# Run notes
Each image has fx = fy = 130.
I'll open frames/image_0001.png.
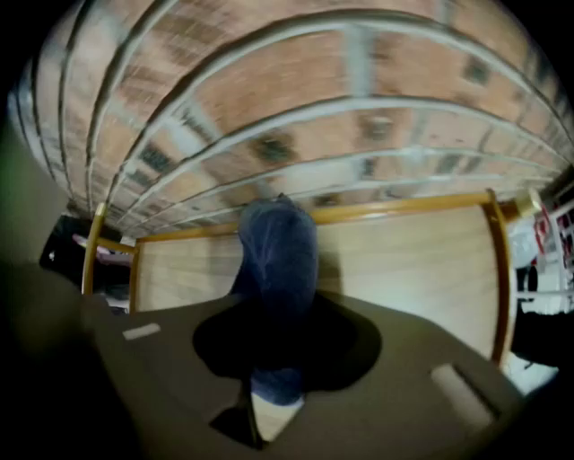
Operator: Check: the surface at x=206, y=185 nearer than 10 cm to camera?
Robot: Nope
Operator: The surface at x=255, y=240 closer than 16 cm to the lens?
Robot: Yep
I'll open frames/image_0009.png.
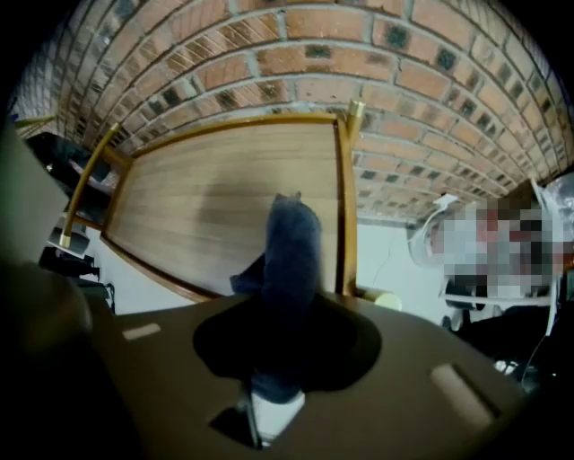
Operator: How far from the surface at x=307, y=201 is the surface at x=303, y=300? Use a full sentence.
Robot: The distance from the surface at x=303, y=300 to the surface at x=307, y=201 is 10.4 cm.
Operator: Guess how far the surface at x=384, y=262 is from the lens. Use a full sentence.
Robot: The surface at x=384, y=262 appears at a camera distance of 68.3 cm.
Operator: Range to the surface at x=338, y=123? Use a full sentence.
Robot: The distance from the camera to the surface at x=338, y=123 is 17.0 cm.
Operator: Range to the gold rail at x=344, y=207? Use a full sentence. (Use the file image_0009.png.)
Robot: From the lens, the gold rail at x=344, y=207 is about 13.8 cm away.
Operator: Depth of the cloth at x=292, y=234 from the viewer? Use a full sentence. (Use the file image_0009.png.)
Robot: The cloth at x=292, y=234 has a depth from the camera of 8.5 cm.
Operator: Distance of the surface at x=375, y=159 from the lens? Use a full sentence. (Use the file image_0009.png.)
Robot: Along the camera's viewing axis, the surface at x=375, y=159 is 31.8 cm out.
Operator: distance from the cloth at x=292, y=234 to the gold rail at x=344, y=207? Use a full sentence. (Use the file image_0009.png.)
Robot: The cloth at x=292, y=234 and the gold rail at x=344, y=207 are 8.2 cm apart.
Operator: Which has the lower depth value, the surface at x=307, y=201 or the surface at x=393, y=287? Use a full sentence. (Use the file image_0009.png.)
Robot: Weighing the surface at x=307, y=201 against the surface at x=393, y=287 for camera distance, the nearer is the surface at x=307, y=201.
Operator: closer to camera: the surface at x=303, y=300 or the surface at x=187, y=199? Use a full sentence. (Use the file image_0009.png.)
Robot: Weighing the surface at x=303, y=300 against the surface at x=187, y=199 for camera distance, the nearer is the surface at x=303, y=300.
